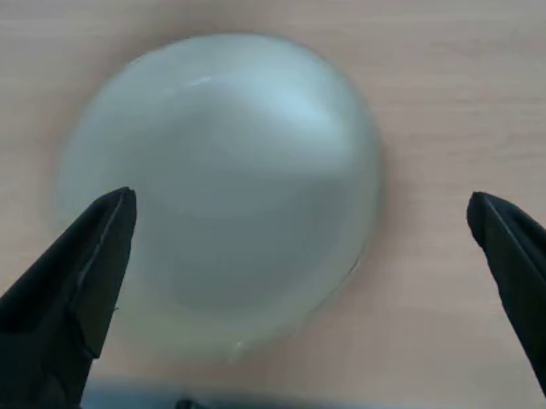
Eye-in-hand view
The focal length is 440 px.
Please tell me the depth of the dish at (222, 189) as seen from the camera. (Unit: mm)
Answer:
198 millimeters.
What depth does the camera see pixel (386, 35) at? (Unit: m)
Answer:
0.216 meters.
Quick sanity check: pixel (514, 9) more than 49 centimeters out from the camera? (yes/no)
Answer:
No.
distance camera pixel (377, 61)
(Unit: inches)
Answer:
8.3 inches.
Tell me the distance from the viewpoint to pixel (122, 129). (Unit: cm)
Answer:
21.8 centimeters.
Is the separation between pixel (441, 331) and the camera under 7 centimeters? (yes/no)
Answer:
No.
